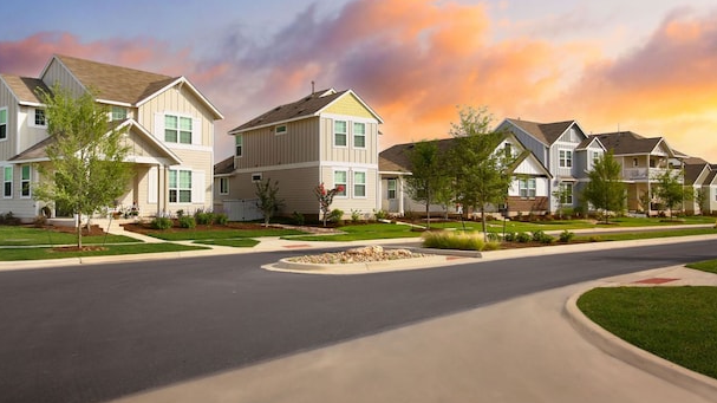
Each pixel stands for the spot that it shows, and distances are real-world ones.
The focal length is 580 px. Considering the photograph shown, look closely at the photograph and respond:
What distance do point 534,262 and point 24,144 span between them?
2700 cm

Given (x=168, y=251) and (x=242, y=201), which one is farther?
(x=242, y=201)

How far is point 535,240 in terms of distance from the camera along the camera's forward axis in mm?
23868

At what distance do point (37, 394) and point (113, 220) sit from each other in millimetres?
25316

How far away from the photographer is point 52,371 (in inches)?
250

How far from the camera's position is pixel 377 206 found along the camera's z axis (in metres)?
39.0

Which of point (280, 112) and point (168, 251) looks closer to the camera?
point (168, 251)

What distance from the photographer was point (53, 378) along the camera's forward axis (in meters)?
6.08

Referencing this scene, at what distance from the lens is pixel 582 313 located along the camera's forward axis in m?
8.99

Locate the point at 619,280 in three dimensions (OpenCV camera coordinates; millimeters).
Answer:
(5913, 1792, 13109)

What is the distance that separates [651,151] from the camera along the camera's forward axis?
198 ft

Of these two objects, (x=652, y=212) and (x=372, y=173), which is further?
(x=652, y=212)

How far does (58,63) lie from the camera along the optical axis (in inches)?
1297

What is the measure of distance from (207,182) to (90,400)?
2962 cm

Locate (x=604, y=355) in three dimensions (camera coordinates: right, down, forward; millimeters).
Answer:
(2941, 1838, 6927)

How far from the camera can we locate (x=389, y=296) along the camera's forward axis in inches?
450

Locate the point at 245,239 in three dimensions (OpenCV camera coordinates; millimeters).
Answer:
(-5225, 1742, 26884)

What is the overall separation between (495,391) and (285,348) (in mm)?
2833

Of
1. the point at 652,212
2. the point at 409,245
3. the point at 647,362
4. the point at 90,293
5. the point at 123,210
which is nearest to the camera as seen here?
the point at 647,362

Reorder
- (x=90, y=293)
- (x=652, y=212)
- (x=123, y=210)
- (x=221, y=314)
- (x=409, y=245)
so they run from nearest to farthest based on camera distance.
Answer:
(x=221, y=314) < (x=90, y=293) < (x=409, y=245) < (x=123, y=210) < (x=652, y=212)

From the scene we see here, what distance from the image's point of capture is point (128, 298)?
36.9 feet

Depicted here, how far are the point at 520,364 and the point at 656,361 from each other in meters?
1.46

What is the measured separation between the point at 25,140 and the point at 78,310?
25112 millimetres
